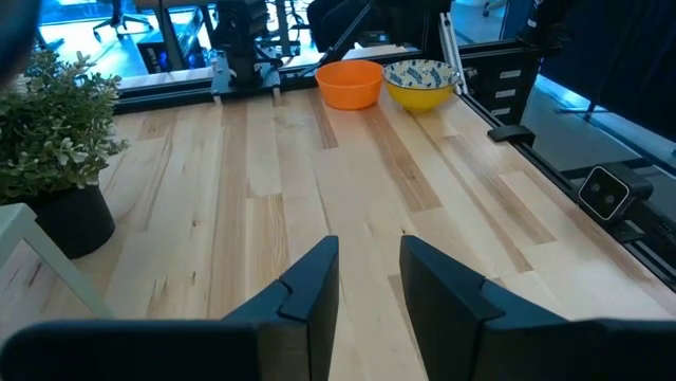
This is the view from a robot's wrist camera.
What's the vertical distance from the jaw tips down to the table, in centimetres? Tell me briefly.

The tool tip's height over the table is 18 cm.

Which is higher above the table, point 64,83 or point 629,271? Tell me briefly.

Of point 64,83 and point 629,271, point 64,83 is higher.

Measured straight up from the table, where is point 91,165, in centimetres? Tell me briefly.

Measured up from the table, point 91,165 is at 11 cm.

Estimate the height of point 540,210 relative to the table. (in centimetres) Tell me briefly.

Relative to the table, the height of point 540,210 is 0 cm.

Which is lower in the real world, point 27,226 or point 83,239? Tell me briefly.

The one that's lower is point 83,239.

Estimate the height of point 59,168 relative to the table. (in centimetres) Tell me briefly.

Measured up from the table, point 59,168 is at 12 cm.

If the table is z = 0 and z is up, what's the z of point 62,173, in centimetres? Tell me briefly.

Point 62,173 is 12 cm above the table.

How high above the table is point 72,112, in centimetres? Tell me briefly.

Measured up from the table, point 72,112 is at 15 cm.

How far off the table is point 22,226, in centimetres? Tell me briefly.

Point 22,226 is 13 cm above the table.

